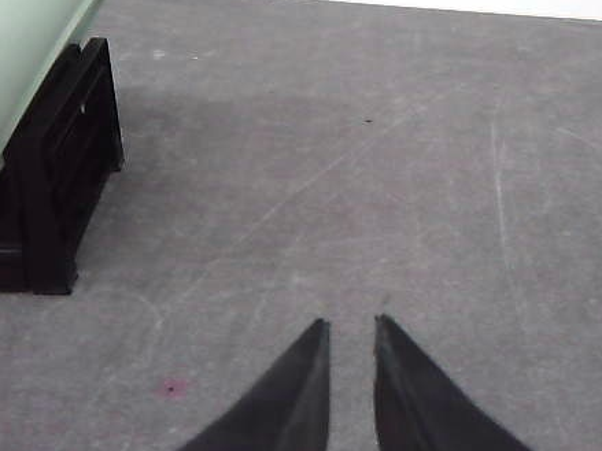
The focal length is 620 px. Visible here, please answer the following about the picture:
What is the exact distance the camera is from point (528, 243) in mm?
341

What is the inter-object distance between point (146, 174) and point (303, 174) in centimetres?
9.5

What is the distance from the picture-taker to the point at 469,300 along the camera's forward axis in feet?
0.99

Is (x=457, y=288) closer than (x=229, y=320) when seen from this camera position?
No

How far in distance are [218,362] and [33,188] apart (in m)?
0.10

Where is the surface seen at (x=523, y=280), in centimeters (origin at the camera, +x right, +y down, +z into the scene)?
(11.5, 2.9, 31.6)

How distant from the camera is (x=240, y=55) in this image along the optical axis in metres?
0.54

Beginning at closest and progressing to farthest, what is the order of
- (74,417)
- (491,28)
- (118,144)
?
(74,417) < (118,144) < (491,28)

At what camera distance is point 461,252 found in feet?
1.09

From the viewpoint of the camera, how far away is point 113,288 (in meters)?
0.30

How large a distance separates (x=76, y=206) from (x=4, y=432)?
0.354ft

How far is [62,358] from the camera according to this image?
10.53 inches

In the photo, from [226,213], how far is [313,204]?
5.0 cm

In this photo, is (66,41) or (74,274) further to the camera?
(74,274)

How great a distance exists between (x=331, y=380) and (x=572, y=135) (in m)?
0.30

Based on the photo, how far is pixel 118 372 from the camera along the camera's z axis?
26.2 centimetres

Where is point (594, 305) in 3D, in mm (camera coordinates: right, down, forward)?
(147, 40, 303)

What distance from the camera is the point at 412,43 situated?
23.31 inches

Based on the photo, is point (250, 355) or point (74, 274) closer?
point (250, 355)

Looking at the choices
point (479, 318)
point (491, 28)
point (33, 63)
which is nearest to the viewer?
point (33, 63)

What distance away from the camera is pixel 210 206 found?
357 mm

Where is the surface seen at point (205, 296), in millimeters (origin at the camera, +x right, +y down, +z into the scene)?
(-45, 33, 299)

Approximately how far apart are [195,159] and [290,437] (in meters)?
0.33
